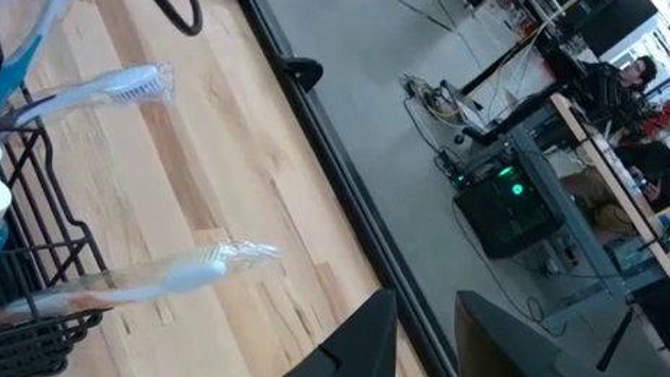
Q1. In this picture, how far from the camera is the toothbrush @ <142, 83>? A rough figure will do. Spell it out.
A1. twenty-six centimetres

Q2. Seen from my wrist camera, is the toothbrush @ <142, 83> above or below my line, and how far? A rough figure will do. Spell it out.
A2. up four centimetres

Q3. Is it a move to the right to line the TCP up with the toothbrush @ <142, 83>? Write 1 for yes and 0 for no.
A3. 0

